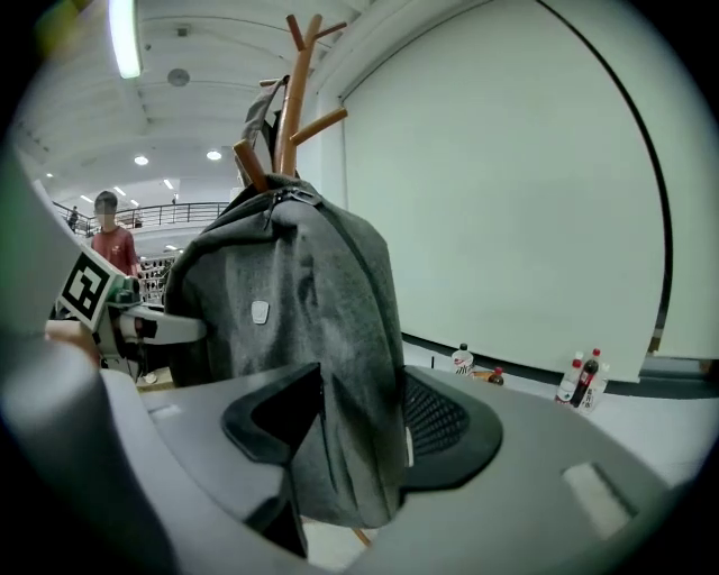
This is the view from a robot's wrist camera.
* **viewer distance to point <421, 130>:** 71.2cm
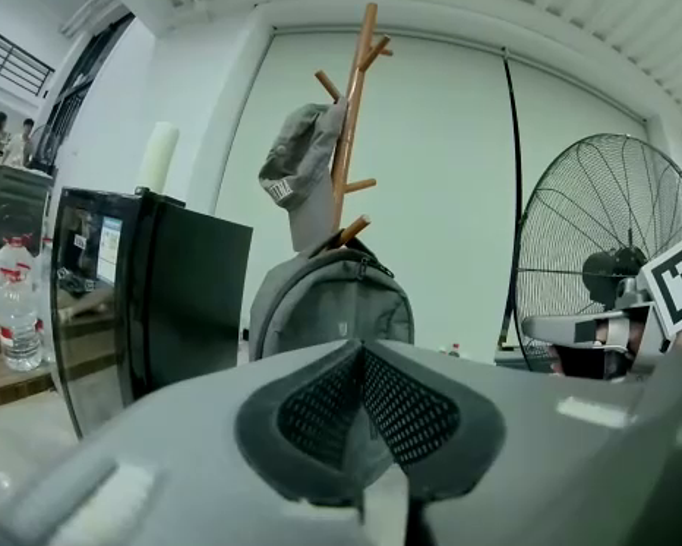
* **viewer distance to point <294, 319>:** 28.2cm
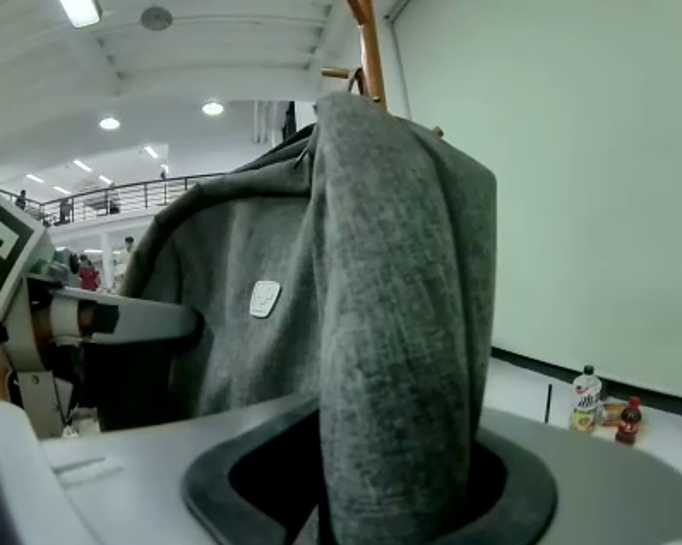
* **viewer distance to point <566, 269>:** 69.2cm
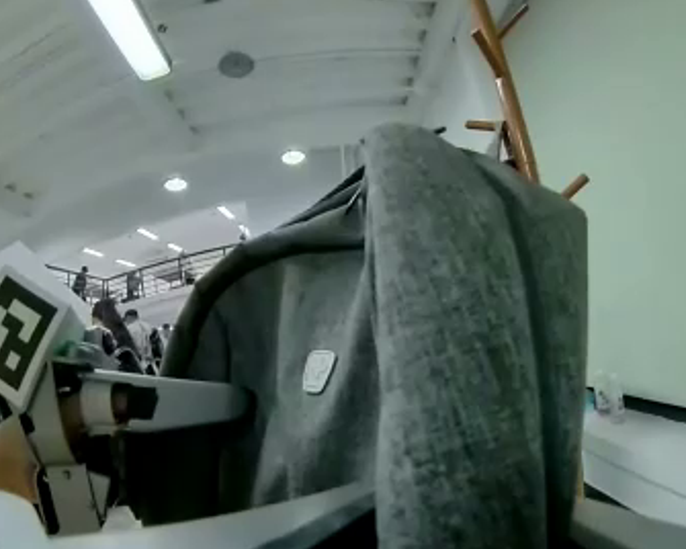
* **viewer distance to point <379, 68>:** 227.1cm
